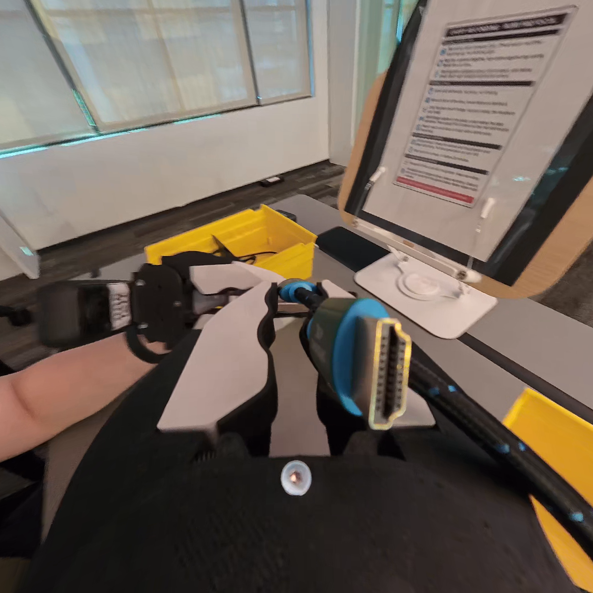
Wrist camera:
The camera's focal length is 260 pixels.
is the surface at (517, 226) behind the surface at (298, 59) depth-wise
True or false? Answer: False
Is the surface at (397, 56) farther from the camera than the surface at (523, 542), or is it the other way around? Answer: The surface at (397, 56)
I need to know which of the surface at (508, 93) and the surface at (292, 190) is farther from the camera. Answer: The surface at (292, 190)
